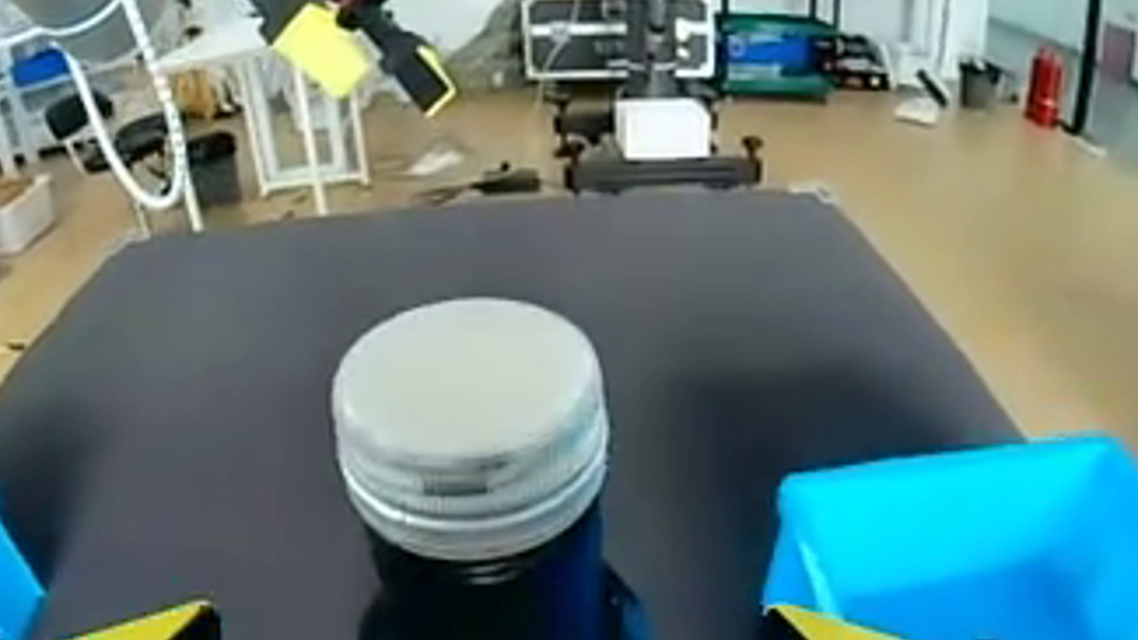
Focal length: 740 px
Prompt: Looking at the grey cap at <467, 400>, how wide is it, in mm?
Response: 38 millimetres

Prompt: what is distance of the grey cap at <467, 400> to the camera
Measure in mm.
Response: 102 millimetres

